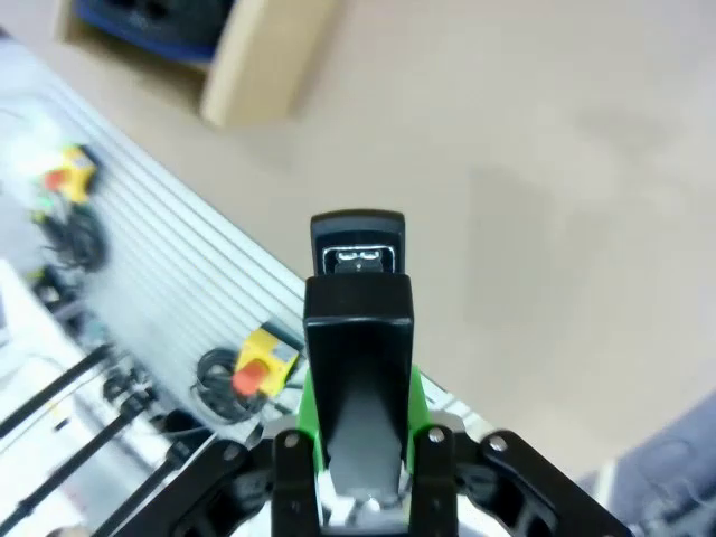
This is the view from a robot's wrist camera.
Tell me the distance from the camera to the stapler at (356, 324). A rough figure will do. 4 inches.
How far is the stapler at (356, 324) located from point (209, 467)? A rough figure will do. roughly 2 inches
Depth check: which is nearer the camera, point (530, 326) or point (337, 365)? Point (337, 365) is closer to the camera.
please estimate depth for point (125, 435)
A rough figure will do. It's about 34 inches away.
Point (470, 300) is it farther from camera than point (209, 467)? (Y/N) Y.
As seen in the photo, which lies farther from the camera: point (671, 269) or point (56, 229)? It would be point (56, 229).
